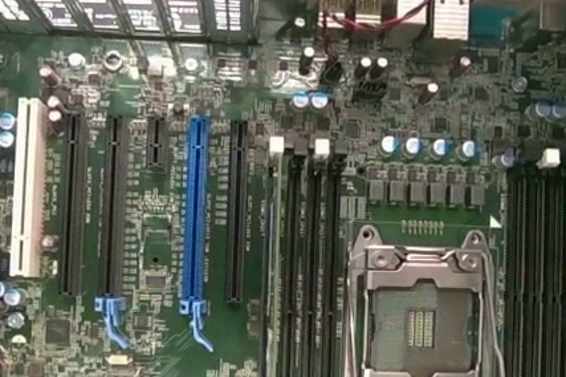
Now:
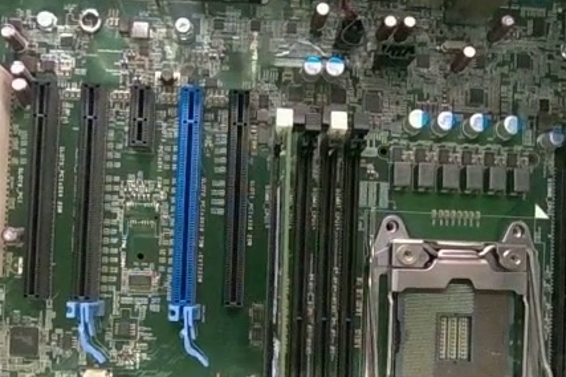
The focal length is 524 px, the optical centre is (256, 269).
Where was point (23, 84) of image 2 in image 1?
[57, 115]
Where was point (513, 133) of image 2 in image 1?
[471, 155]
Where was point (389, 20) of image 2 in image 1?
[364, 61]
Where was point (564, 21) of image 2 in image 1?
[515, 60]
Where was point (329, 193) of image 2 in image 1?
[314, 206]
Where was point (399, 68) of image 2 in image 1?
[374, 100]
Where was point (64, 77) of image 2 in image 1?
[91, 108]
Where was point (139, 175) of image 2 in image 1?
[155, 191]
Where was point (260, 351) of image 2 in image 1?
[256, 339]
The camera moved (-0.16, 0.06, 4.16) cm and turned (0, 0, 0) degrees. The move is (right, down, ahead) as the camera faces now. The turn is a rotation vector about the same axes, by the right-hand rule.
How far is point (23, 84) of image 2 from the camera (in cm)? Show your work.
In image 1: (57, 115)
Lens distortion: small
Without the rotation = (57, 115) rotated by (0, 0, 0) degrees = (57, 115)
Disparity in x = 57 - 23 = 34 px
Pixels from centre = 57 - 256 = -199 px
Depth = (focal length * move right - pixels from centre * move ahead) / disparity = (524 * (-0.16) - (-199) * 4.16) / 34 = (-83.84 - (-827.84)) / 34 = 744 / 34 = 21.9 cm
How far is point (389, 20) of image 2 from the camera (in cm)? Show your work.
In image 1: (364, 61)
Lens distortion: small
Without the rotation = (364, 61) rotated by (0, 0, 0) degrees = (364, 61)
Disparity in y = 61 - 20 = 41 px
Pixels from centre = 61 - 269 = -208 px
Depth = (focal length * move down - pixels from centre * move ahead) / disparity = (524 * 0.06 - (-208) * 4.16) / 41 = (31.44 - (-865.28)) / 41 = 896.72 / 41 = 21.9 cm
